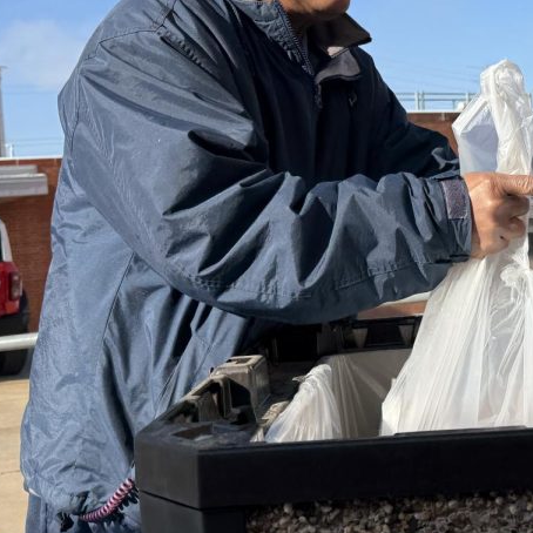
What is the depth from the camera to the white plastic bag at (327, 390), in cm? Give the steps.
Opposite edges: (264, 440), (406, 351)
Physical size across the line of sight ≈ 23.3 cm
Apparent size = √((406 − 264)² + (440 − 351)²) = 168 px
Focal length ≈ 1170 px
Depth = focal length × physical size ÷ apparent size = 1170 × 23.3 ÷ 168 = 162.3 cm
